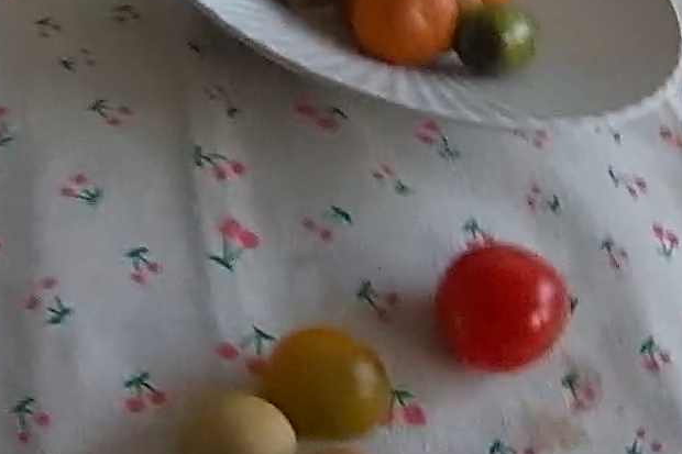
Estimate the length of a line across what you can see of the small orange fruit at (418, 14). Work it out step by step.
Actual span ≈ 3.9 cm
Opposite edges: (347, 14), (458, 14)
Span in the image = 458 - 347 = 111 px
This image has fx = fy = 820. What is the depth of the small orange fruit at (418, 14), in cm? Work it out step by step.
Depth = focal length * actual span / span in the image = 820 * 3.9 / 111 = 28.8 cm
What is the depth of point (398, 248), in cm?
25.0
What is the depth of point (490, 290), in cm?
21.7
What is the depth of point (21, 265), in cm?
21.8
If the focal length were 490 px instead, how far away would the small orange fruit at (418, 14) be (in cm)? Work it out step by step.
Depth = focal length * actual span / span in the image = 490 * 3.9 / 111 = 17.2 cm
